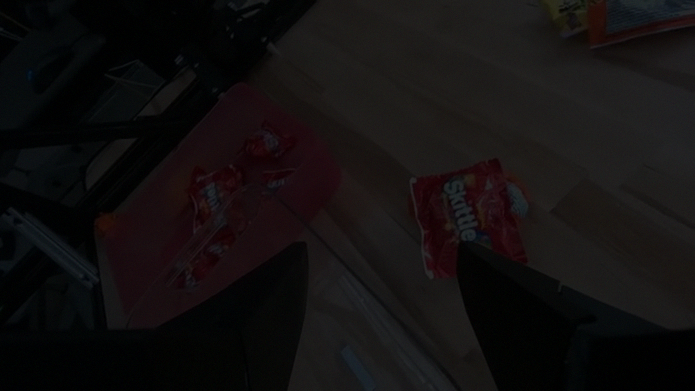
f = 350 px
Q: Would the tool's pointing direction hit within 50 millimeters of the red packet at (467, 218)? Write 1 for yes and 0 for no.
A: 0
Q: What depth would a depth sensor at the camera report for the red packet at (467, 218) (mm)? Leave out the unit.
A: 261
